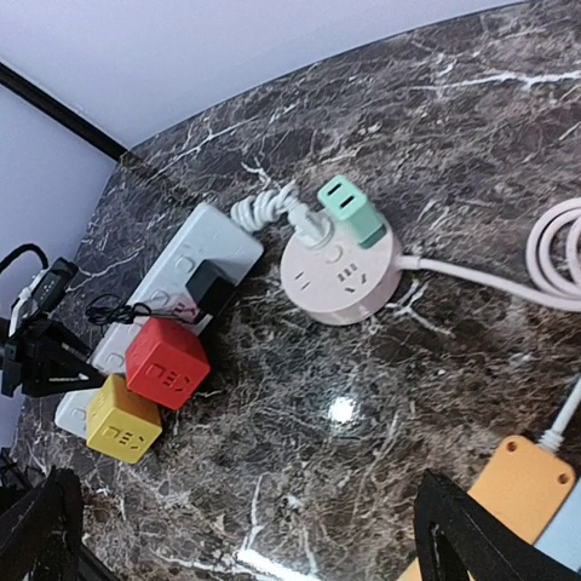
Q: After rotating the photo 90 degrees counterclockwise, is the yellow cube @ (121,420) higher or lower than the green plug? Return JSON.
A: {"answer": "lower"}
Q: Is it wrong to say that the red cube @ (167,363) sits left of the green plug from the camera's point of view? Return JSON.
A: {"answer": "no"}
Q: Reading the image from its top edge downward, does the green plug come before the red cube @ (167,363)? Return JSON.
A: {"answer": "yes"}
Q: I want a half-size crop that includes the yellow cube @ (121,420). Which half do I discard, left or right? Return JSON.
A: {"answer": "right"}
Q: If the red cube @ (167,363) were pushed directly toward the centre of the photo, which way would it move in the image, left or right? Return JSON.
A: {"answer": "right"}
